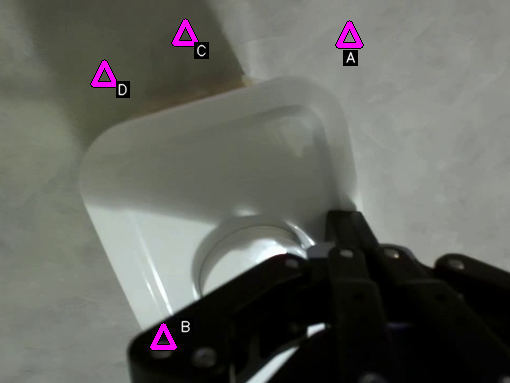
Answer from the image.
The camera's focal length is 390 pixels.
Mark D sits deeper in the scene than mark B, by 8.1 inches.
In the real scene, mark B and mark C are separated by 9.9 inches, point to point.
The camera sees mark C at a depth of 11.5 inches.
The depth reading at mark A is 11.9 inches.
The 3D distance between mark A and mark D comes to 7.4 inches.
